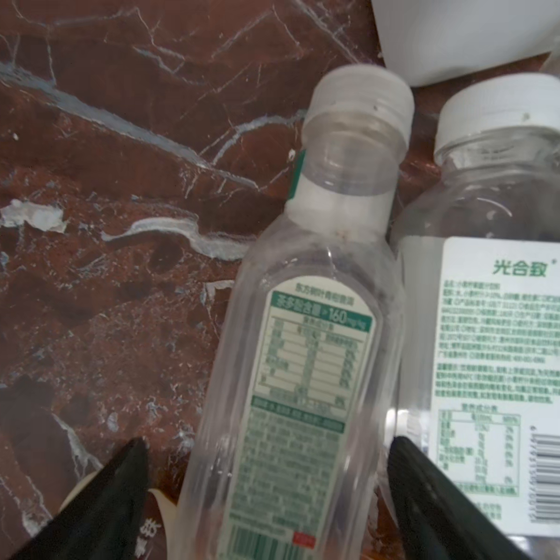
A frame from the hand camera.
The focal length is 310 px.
To measure how far the white cap located at x=517, y=100 is from the gripper, holding the tape's zero end at the white cap located at x=517, y=100, which way would the tape run as seen from the camera, left or right?
left
If the photo is trimmed a little at a time from the top, which of the white-capped bottle located at x=321, y=284 or the white cap located at x=517, y=100 gets cut off first?
the white cap
Zoomed in at the top of this image and scrolling down, which of the white cap located at x=517, y=100 or the white-capped bottle located at x=321, y=284 comes into view first?
the white cap
Starting your eye at the white cap located at x=517, y=100 in the image and moving it to the white-capped bottle located at x=321, y=284, does your gaze move left or right?
left
